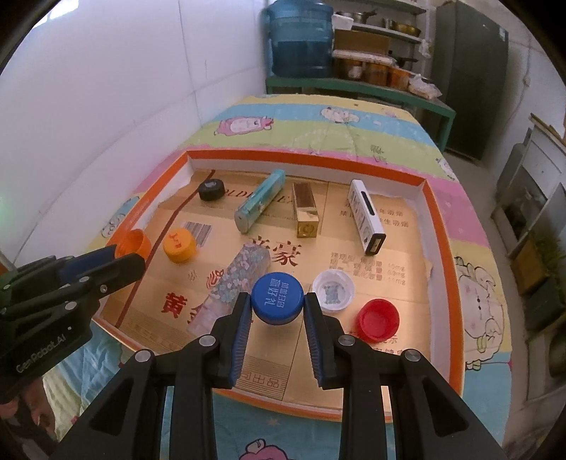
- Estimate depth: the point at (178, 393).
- about 4.9cm
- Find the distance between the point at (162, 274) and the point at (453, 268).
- about 24.2cm
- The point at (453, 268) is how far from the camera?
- about 12.9cm
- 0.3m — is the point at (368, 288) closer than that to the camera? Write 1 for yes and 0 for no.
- 1
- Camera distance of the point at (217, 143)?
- about 33.0cm
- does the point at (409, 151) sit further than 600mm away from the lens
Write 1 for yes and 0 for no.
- 0
